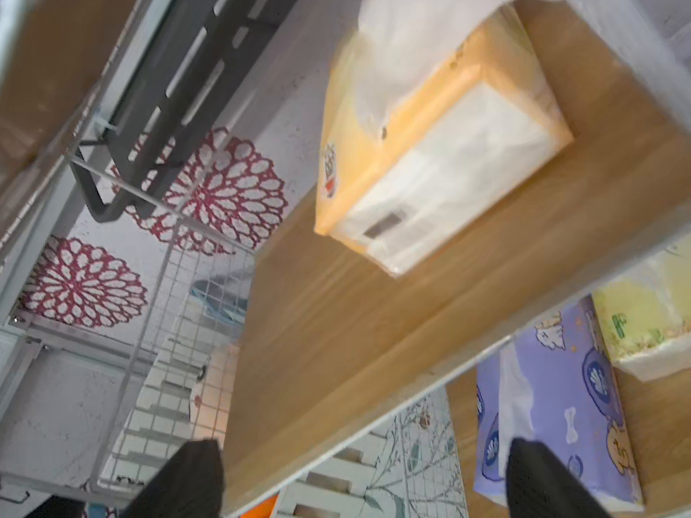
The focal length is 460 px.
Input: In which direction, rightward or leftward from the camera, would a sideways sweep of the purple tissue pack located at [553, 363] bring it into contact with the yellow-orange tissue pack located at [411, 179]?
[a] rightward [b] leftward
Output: b
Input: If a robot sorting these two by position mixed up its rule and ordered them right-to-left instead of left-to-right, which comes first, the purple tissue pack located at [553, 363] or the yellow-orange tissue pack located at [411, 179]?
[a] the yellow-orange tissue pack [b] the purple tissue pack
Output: b
